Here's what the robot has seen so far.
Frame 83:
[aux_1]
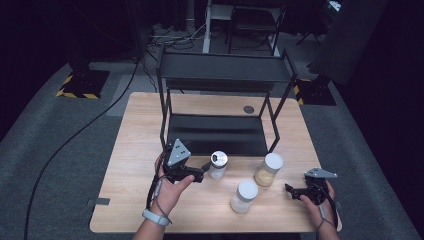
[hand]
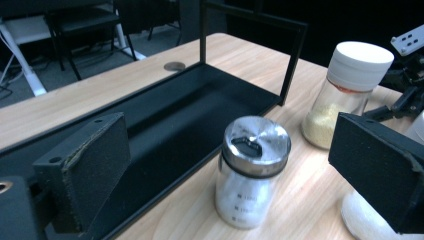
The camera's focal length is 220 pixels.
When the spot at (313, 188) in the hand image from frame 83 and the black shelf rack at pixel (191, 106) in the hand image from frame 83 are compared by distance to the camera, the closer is the spot at (313, 188) in the hand image from frame 83.
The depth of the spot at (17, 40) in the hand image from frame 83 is 168.3cm.
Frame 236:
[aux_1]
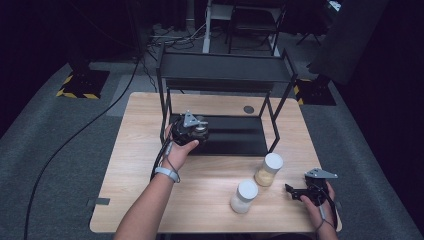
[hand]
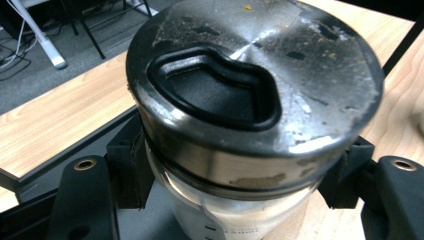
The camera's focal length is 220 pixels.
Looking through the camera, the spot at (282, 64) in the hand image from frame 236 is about 6.2cm away.
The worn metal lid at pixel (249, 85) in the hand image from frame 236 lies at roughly 6.0cm from the camera.
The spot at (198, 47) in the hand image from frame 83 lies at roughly 52.1cm from the camera.
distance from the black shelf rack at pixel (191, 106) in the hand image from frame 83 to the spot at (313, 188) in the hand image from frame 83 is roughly 18.9cm
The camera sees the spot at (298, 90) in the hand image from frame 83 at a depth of 37.8cm.
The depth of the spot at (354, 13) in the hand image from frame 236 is 38.7cm.
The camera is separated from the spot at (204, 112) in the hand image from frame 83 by 30.8cm.
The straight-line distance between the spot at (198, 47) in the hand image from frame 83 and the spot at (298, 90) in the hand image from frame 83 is 26.3cm.
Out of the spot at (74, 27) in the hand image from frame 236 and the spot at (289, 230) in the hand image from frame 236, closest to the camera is the spot at (289, 230) in the hand image from frame 236.
